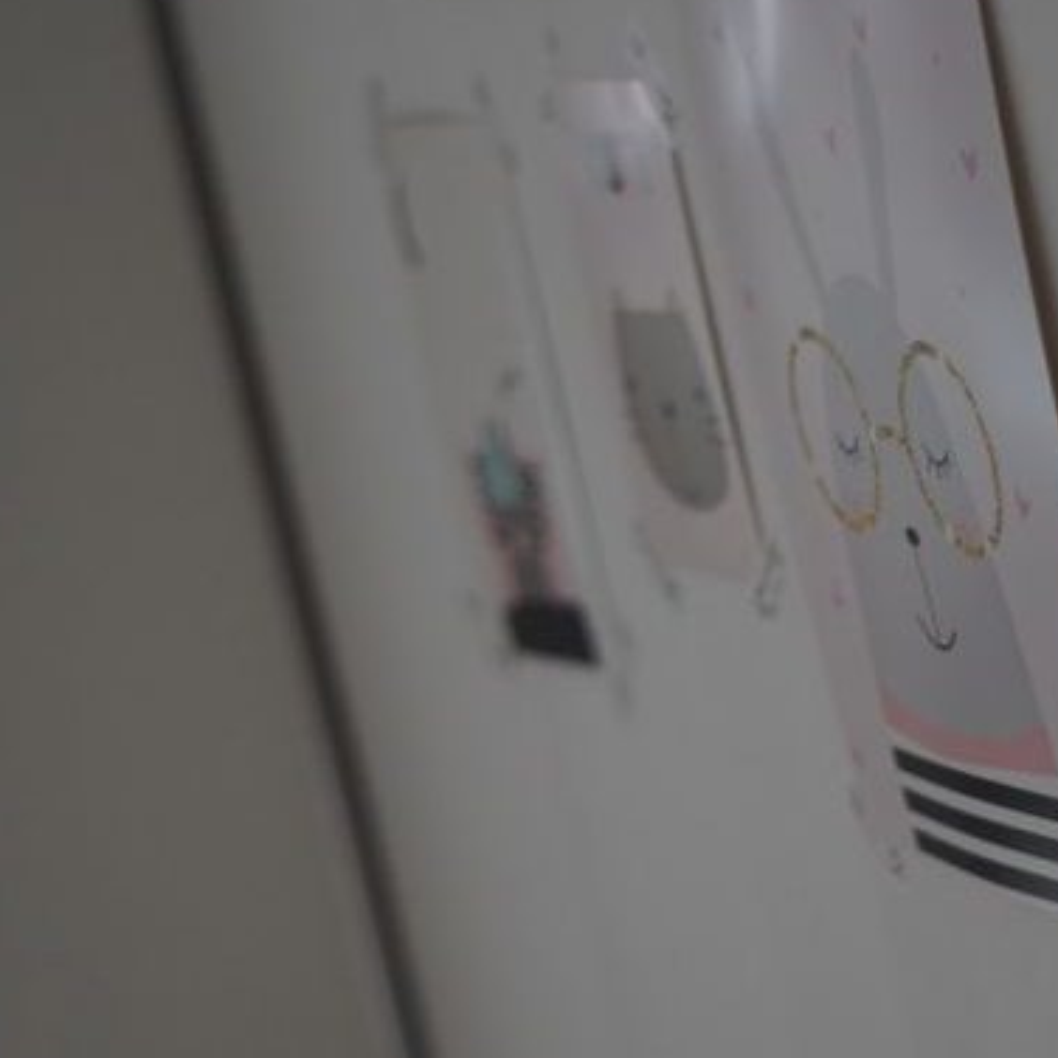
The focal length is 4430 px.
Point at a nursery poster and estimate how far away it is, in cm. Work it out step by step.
Location: (657, 330)
Edge pixels: (600, 83), (713, 572)
Span in the image = √((713 - 600)² + (572 - 83)²) = 502 px
Real span ≈ 25.0 cm
Depth = focal length × real span / span in the image = 4430 × 25.0 / 502 = 220.6 cm
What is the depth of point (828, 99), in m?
1.959
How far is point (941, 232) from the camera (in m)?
1.910
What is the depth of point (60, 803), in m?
2.755
